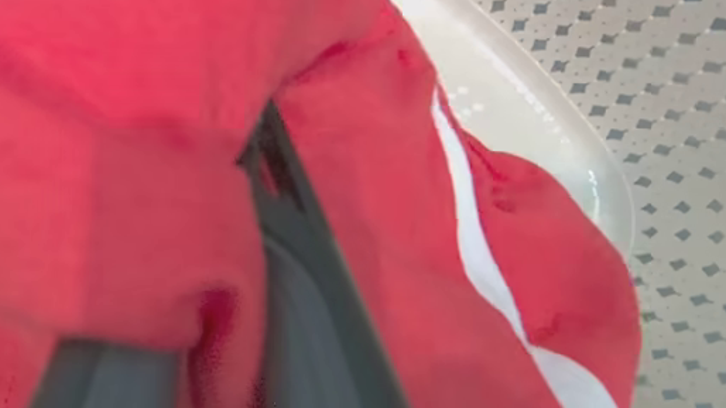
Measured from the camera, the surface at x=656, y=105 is 30.5 centimeters away.
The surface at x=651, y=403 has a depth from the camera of 28.9 centimeters.
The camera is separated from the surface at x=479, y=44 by 34.2 centimeters.
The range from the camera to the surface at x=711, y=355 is 28.6 centimeters.
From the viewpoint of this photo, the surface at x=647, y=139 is 32.1 centimeters away.
